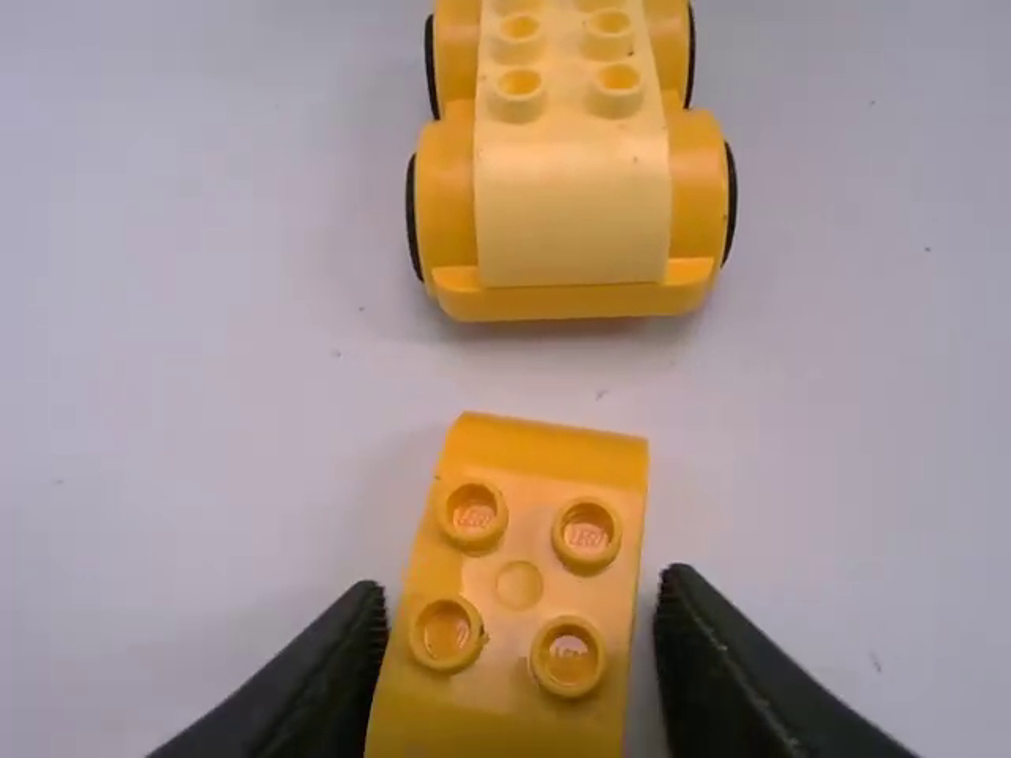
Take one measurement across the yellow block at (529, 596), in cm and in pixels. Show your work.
True size ≈ 3.2 cm
Endpoints: (404, 584), (634, 607)
Apparent size = √((634 − 404)² + (607 − 584)²) = 231 px
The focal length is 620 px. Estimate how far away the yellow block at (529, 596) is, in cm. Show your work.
Depth = focal length × true size / apparent size = 620 × 3.2 / 231 = 8.6 cm
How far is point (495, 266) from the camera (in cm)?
10.8
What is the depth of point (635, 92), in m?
0.10
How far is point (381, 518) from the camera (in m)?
0.11
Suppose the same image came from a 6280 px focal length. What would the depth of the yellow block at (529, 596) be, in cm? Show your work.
Depth = focal length × true size / apparent size = 6280 × 3.2 / 231 = 87.0 cm
